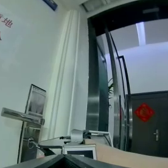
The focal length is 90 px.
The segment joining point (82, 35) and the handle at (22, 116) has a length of 0.86 metres.
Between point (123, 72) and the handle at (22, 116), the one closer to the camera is the handle at (22, 116).
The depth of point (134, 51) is 4.10 metres.
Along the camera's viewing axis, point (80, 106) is 0.50 metres out.
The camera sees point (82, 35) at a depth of 0.85 metres.
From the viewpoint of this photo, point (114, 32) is 4.48 metres away.
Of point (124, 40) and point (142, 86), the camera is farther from point (124, 40).
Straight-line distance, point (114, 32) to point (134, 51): 1.31 metres.
